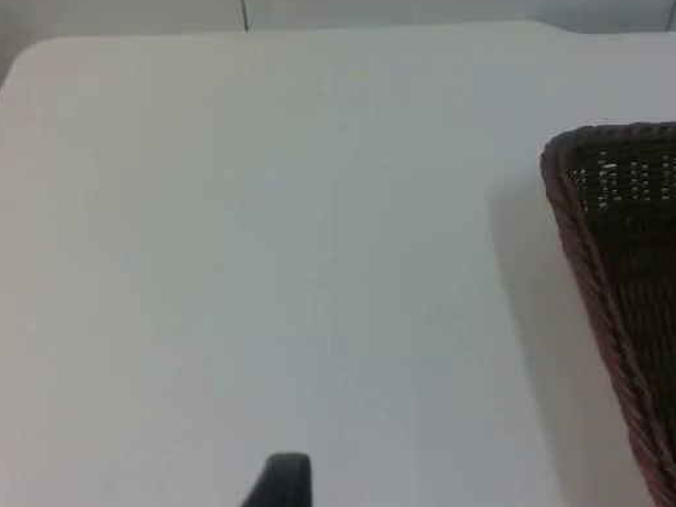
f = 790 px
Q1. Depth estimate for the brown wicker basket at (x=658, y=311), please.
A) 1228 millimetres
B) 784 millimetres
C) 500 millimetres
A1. C

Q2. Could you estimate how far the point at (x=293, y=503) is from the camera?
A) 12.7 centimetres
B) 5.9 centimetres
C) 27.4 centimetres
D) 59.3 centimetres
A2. A

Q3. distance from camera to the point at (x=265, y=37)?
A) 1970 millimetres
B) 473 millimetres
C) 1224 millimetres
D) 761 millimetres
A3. D

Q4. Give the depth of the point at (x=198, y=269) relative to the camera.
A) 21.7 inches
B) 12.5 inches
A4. A

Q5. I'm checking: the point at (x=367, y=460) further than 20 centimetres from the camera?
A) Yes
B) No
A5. A

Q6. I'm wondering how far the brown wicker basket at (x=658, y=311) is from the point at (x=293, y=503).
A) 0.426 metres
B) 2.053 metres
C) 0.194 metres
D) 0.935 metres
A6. A

